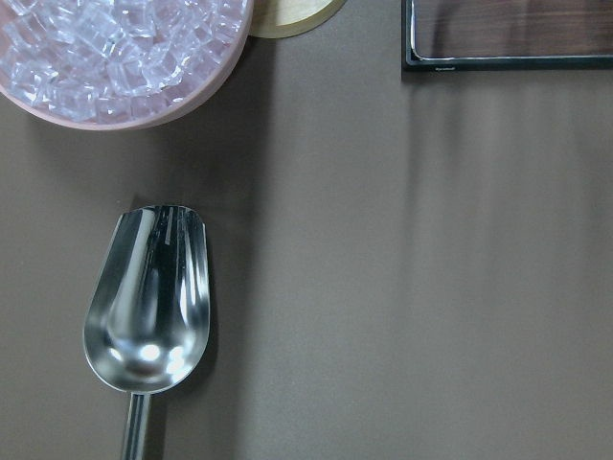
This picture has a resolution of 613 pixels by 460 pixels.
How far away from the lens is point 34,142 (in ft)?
1.251

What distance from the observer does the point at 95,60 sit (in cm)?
31.2

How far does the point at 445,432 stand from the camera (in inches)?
14.78

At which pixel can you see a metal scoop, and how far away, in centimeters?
(148,302), 35.7 centimeters

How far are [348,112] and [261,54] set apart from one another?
8.9 cm

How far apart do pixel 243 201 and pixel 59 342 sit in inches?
7.93

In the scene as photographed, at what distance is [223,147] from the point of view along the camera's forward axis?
0.377m

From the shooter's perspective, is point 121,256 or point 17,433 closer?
point 121,256

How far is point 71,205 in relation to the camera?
0.381 metres

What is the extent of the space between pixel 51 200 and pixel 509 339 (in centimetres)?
40.8

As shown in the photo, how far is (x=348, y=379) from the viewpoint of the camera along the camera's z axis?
37.7cm

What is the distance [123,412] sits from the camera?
1.255 ft

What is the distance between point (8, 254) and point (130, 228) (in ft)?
0.391

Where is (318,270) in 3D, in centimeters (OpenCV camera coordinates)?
(0.9, 3.6, 37.7)

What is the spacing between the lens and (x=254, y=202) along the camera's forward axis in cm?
37.7

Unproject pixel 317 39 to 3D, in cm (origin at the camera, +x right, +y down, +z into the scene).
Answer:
(0.8, -15.9, 37.4)
